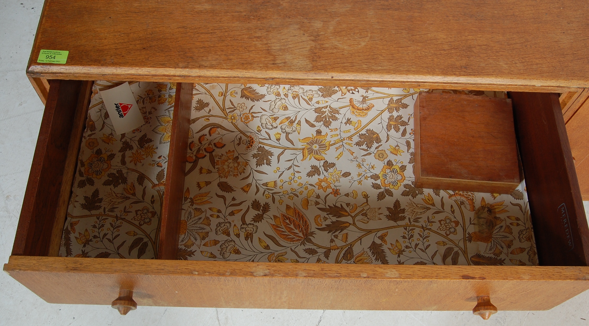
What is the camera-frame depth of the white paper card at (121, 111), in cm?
109.2
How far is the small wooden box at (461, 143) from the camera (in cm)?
107.8
